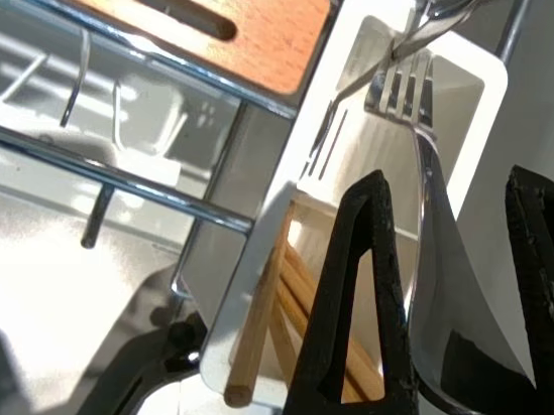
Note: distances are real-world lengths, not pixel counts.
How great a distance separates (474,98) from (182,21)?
4.51 inches

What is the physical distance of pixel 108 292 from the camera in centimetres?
79.9

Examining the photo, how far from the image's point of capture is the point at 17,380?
790 mm

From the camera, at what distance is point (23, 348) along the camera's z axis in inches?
31.05

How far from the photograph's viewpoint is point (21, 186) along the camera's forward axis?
60.2 cm

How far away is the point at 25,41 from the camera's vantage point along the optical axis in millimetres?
577

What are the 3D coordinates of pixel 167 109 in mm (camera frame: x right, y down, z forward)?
(-92, -85, 600)

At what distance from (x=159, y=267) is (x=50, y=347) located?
14.5 centimetres

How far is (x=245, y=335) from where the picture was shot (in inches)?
9.27

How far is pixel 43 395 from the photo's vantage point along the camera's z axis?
798mm

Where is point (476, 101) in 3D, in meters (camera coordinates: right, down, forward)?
(0.080, -0.043, 0.257)

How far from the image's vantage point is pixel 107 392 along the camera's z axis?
81.1 centimetres

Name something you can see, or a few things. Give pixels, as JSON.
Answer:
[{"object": "silver fork", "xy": [459, 335]}]
